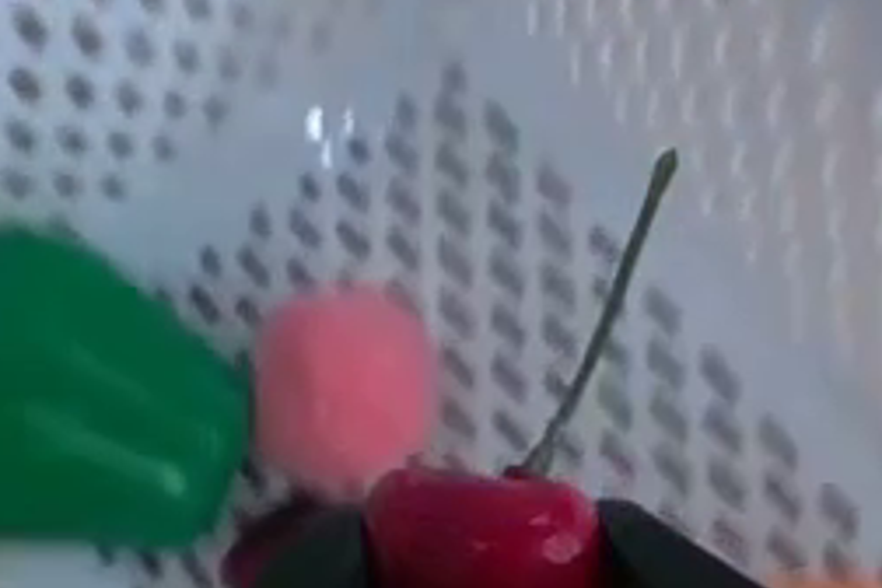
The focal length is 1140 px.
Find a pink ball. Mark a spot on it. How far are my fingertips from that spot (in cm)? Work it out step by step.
Where the fingertips would meet: at (493, 551), depth: about 10.9 cm
Pink ball: at (355, 386), depth: about 17.1 cm
Ahead = object depth - fingertip depth = 17.1 - 10.9 = 6.2 cm
Right of the fingertips: about -1.5 cm
Down from the fingertips: about -1.4 cm
Straight-line distance = sqrt(ahead^2 + right^2 + down^2) = sqrt(6.2^2 + (-1.5)^2 + (-1.4)^2) = 6.5 cm
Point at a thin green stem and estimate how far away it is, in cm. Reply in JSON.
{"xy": [614, 306], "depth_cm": 19.1}
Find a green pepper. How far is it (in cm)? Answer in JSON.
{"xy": [50, 393], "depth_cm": 15.9}
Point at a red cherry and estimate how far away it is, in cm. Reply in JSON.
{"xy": [484, 579], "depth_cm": 9.4}
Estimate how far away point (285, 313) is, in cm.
17.5
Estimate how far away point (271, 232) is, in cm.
20.0
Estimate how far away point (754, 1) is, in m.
0.144
